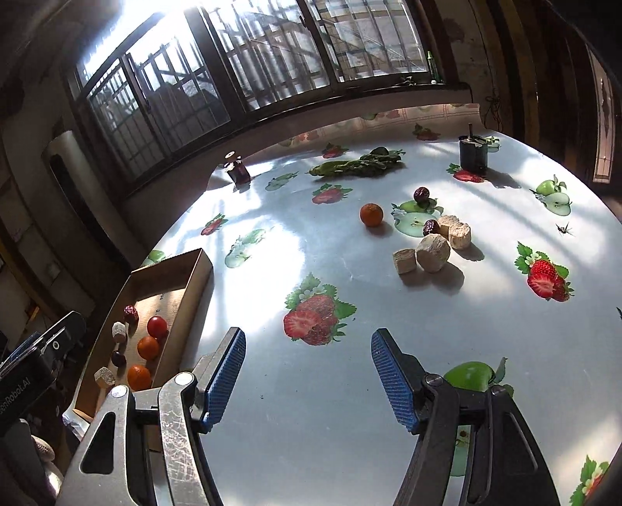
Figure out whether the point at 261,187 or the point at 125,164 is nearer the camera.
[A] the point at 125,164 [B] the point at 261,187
[B]

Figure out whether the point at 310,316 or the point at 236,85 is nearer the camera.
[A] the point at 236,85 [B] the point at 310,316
[B]

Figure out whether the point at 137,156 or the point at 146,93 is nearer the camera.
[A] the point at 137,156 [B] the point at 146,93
[B]

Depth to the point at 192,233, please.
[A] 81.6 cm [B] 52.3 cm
[B]

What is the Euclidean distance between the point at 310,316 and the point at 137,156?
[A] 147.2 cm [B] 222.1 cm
[B]

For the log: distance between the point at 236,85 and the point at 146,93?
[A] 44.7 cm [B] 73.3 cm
[B]

